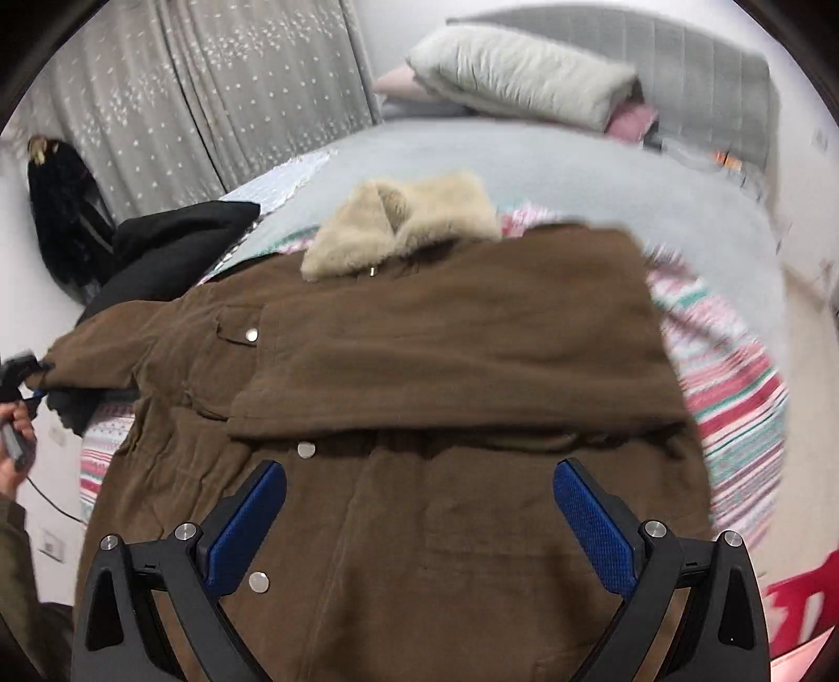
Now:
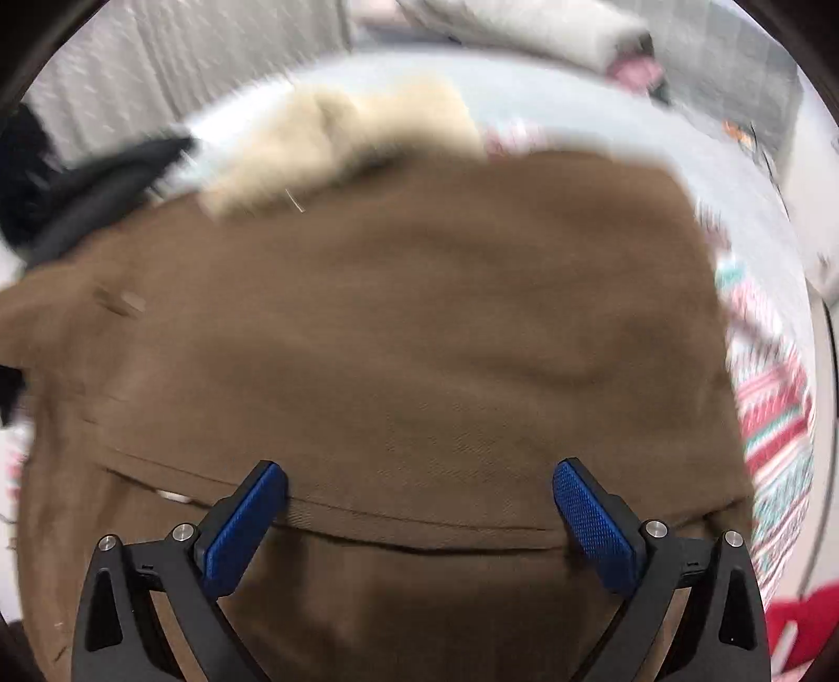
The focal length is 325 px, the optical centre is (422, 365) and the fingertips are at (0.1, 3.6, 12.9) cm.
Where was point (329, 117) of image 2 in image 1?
[388, 204]
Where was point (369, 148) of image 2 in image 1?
[424, 232]
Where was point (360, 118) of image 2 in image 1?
[413, 208]
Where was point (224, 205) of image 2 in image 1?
[317, 270]
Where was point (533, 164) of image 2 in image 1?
[531, 238]
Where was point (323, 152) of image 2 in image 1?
[386, 230]
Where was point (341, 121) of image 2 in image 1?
[398, 209]
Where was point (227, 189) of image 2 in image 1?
[319, 258]
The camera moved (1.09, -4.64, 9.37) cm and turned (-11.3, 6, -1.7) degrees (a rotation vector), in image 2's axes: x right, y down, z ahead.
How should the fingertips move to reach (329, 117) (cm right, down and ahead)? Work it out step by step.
Same point in image 1: (388, 204)
Lens distortion: too large to triangulate
Depth ≈ 19.2 cm
Right of the camera ≈ -7.3 cm
Down from the camera ≈ -19.5 cm
From the fingertips = (right, down, depth) - fingertips = (-7.3, -19.5, 19.2) - (0.1, 3.6, 12.9) = (-7.4, -23.1, 6.3) cm
If I closed now, would that point be between the fingertips? no
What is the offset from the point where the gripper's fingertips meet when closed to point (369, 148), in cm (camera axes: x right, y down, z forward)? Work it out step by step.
Same point in image 1: (424, 232)
Lens distortion: too large to triangulate
Depth ≈ 17.9 cm
Right of the camera ≈ -3.5 cm
Down from the camera ≈ -14.5 cm
From the fingertips = (right, down, depth) - fingertips = (-3.5, -14.5, 17.9) - (0.1, 3.6, 12.9) = (-3.6, -18.1, 5.0) cm
If I closed now, would that point be between the fingertips? no
